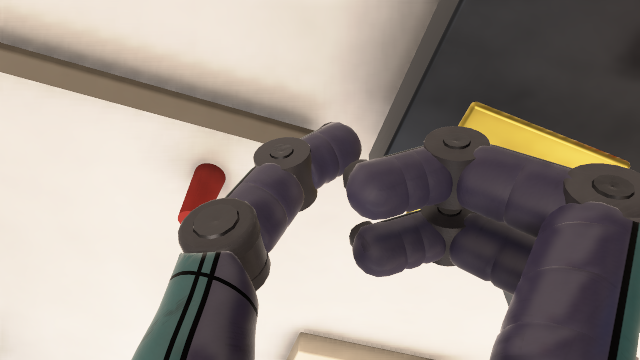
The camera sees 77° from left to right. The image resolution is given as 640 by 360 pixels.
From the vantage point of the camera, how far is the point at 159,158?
0.905 feet

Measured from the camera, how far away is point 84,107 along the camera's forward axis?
9.98 inches

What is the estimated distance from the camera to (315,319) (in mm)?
388

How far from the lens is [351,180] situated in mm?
67

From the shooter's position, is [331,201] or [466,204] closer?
[466,204]

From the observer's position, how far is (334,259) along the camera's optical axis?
332mm

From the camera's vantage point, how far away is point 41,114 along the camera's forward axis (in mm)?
259

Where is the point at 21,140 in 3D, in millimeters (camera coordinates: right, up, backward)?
(-202, 27, -272)

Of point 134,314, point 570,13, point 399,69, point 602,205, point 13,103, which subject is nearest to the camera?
point 602,205

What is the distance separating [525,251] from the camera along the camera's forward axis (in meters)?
0.07

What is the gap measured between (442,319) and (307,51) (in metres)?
0.28

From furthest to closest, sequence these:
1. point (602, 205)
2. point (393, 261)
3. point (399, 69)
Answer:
point (399, 69), point (393, 261), point (602, 205)

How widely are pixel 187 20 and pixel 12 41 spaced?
0.10 metres

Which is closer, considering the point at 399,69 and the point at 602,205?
the point at 602,205

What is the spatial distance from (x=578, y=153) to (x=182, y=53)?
201 mm

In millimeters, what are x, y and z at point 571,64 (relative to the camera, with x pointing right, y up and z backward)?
(102, 47, -163)

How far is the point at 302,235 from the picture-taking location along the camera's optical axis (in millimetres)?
316

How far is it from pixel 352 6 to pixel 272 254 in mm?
203

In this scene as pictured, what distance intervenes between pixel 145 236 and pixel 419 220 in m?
0.30

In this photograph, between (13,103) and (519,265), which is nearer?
(519,265)

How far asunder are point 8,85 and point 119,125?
0.07m

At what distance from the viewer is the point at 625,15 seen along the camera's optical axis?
0.15 meters

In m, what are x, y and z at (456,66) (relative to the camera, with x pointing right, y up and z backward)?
(0.056, 0.047, -0.166)
